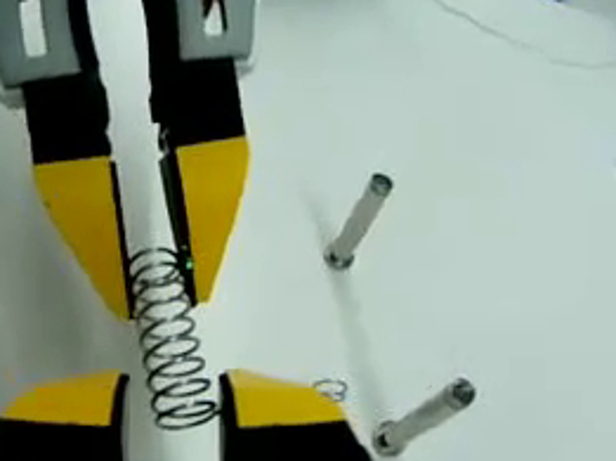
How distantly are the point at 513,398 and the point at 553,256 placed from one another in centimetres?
12.5

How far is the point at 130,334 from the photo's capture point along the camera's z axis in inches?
7.96

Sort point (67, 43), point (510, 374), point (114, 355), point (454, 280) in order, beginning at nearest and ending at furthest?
point (67, 43), point (114, 355), point (510, 374), point (454, 280)

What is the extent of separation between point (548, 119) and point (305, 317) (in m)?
0.368

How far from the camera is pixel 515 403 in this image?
0.242 metres

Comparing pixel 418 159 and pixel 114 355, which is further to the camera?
pixel 418 159

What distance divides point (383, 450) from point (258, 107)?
0.758 ft

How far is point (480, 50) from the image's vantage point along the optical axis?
52.4 cm

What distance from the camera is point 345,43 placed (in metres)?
0.434

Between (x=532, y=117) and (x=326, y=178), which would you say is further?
(x=532, y=117)

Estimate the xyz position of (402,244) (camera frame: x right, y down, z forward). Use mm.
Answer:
(56, 9, 289)

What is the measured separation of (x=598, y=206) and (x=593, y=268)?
0.277ft

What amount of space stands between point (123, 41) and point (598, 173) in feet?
1.468

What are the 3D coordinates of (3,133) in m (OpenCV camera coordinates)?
(-0.175, -0.053, 0.245)

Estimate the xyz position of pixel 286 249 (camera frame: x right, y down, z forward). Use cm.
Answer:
(-1.1, 1.0, 26.1)

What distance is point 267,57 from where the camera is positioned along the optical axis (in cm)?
37.8

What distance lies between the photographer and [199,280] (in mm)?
135

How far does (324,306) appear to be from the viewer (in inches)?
9.68

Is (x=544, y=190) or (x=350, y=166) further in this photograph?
(x=544, y=190)

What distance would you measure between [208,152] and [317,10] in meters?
0.395

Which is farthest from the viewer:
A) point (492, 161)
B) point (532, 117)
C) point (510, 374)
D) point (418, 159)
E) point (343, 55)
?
point (532, 117)

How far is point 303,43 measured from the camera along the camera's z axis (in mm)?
411

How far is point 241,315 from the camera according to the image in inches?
8.96
